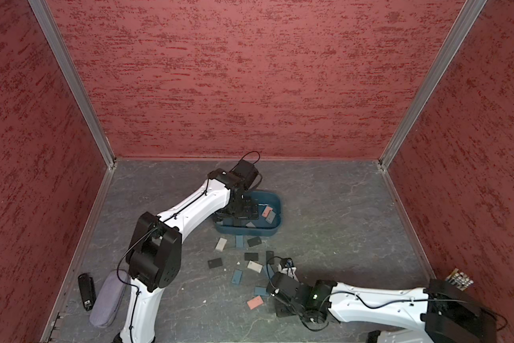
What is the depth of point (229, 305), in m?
0.856
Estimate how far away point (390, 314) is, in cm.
49.1
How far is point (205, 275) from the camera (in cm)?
91.2
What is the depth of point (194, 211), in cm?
58.7
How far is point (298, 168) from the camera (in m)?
1.211
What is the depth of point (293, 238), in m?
1.001
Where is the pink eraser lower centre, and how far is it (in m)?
(256, 302), 0.856 m
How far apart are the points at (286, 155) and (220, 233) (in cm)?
47.7
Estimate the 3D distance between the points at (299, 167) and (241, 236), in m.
0.424
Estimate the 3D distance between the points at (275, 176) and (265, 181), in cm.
5.5
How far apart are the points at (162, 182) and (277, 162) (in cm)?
49.0
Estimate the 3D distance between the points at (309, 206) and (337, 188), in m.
0.153
